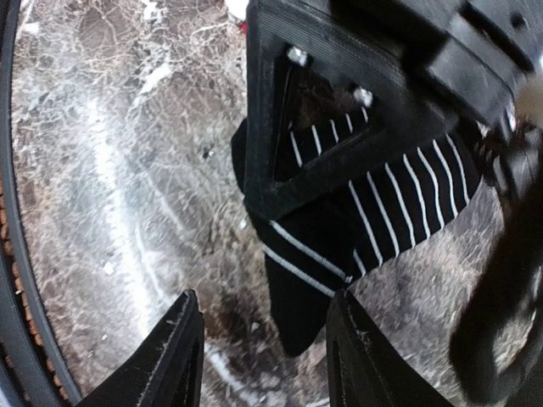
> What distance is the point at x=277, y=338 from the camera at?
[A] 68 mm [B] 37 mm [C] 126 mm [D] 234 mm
C
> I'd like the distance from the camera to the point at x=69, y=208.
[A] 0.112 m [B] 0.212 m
A
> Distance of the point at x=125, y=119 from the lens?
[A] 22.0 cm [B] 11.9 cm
B
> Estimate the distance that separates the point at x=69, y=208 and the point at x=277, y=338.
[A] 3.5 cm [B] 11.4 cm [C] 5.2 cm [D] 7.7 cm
B
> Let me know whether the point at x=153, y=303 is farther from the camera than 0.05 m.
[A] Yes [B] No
A
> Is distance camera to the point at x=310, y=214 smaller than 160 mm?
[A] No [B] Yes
B
